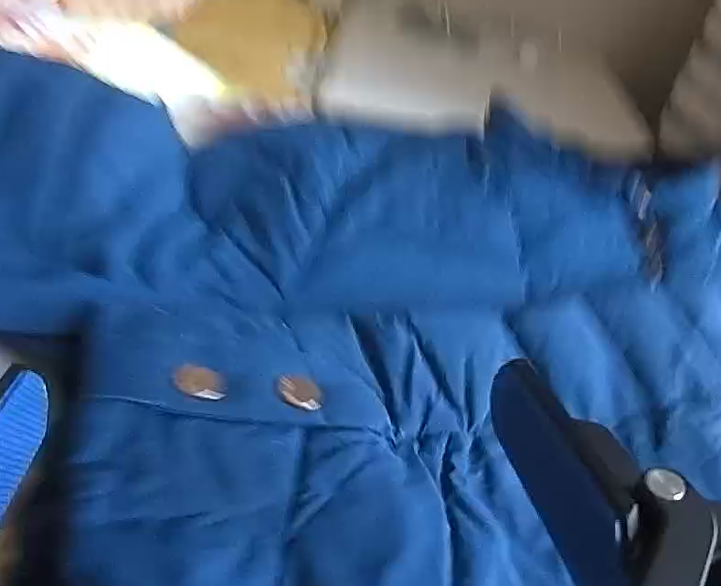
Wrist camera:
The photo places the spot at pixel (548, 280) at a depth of 27.3 cm.
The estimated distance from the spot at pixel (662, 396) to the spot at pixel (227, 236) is 21.7 cm.
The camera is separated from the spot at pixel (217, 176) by 27.0 cm.
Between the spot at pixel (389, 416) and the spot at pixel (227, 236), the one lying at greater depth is the spot at pixel (227, 236).
